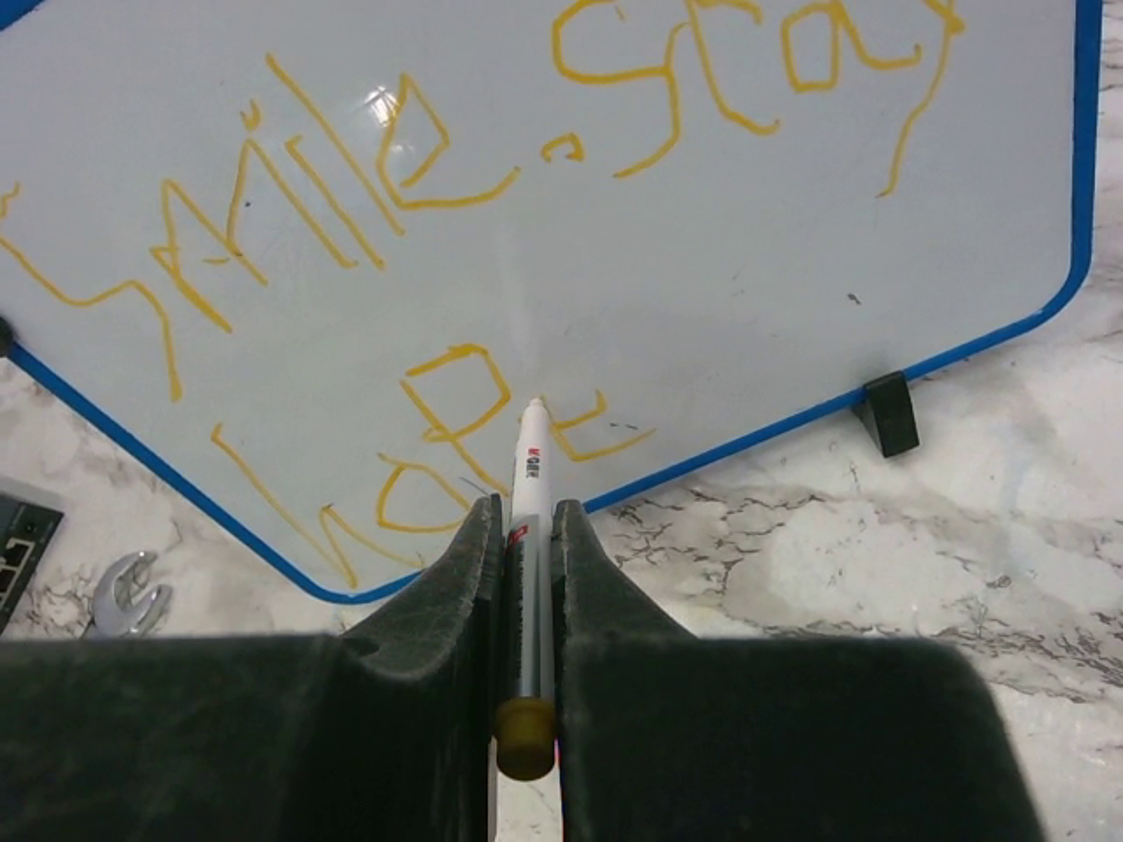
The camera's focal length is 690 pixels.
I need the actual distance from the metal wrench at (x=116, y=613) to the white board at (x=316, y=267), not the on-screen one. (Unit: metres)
Around 0.259 m.
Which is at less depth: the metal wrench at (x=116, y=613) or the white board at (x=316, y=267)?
The white board.
